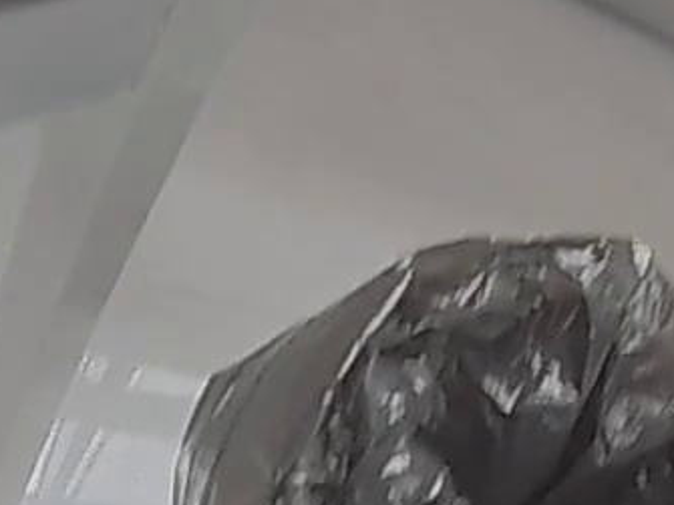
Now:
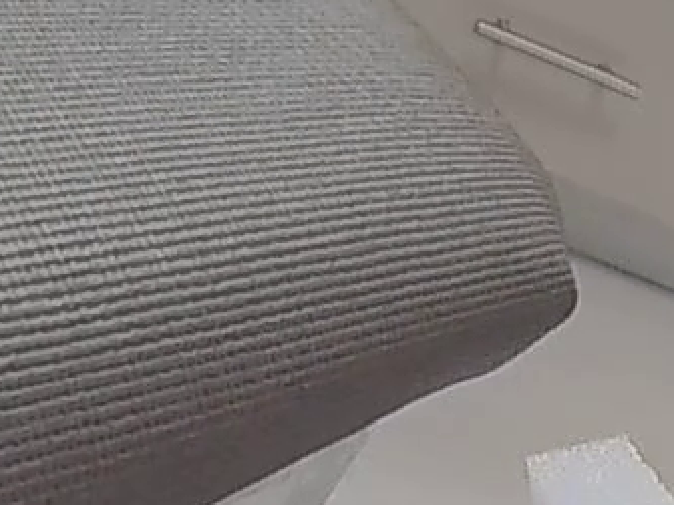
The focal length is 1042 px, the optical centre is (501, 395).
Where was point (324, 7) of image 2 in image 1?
out of view
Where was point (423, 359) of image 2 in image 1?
out of view
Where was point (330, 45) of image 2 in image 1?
out of view
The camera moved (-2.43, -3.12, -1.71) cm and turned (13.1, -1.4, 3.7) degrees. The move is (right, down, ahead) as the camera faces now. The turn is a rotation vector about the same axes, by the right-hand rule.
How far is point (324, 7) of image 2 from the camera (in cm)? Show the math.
In image 1: out of view, so can't triangulate
Depth by eye ≈ 18.4 cm
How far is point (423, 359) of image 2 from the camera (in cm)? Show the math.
In image 1: out of view, so can't triangulate
Depth by eye ≈ 16.2 cm
